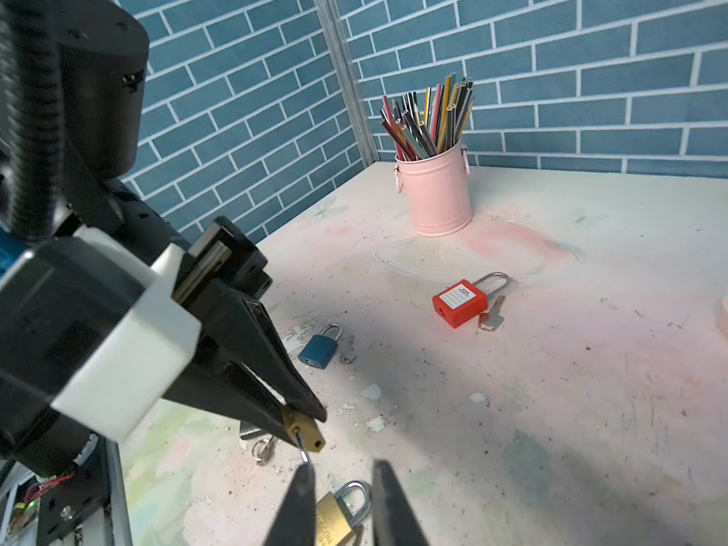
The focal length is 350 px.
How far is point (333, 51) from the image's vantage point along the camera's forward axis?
82.7 centimetres

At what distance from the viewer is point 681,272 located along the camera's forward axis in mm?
368

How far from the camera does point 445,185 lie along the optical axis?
50.7 centimetres

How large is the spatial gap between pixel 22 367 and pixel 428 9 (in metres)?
0.746

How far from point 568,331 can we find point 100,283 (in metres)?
0.375

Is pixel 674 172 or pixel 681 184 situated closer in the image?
pixel 681 184

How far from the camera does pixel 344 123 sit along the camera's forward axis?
904 millimetres

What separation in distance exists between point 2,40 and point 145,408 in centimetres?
8.4

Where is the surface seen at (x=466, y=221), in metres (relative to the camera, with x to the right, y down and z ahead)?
(0.153, -0.071, 0.548)

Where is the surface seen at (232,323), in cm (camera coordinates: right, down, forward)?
(-6.2, 2.2, 16.2)

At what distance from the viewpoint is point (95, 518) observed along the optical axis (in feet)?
1.124

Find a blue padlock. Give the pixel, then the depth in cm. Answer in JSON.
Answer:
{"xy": [320, 348], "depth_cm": 41.7}

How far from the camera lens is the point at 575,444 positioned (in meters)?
0.274

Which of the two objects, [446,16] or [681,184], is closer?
[681,184]

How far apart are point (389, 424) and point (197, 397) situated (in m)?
0.213

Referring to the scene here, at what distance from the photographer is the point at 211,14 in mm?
656

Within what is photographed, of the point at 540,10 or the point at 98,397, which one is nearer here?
the point at 98,397

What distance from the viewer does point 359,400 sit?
360 millimetres

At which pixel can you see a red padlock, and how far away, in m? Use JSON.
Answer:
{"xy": [462, 302], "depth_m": 0.395}
